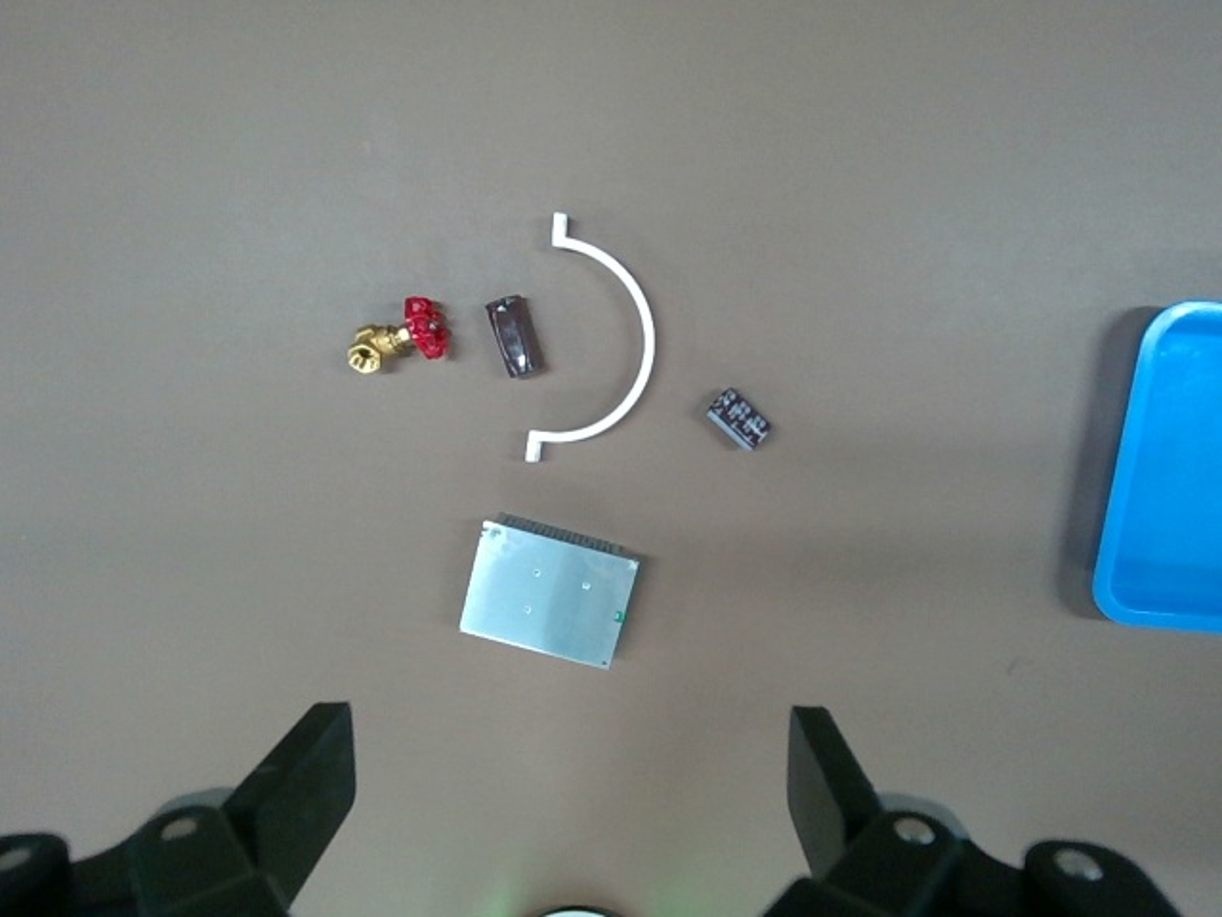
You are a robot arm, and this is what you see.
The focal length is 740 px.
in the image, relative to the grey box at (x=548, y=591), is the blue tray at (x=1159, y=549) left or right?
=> right
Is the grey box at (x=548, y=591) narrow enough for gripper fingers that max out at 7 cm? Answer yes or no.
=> No.
